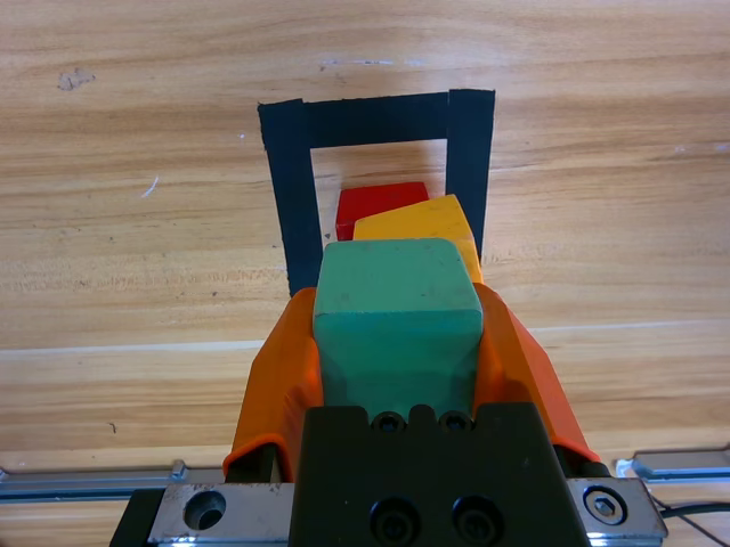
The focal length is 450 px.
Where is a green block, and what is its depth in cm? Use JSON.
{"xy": [396, 304], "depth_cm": 10.9}
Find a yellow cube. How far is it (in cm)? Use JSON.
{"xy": [439, 217], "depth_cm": 16.1}
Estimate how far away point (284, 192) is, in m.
0.215
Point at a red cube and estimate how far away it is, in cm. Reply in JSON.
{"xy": [363, 202], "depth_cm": 20.1}
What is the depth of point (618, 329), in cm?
25.7
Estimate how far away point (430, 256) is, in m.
0.125
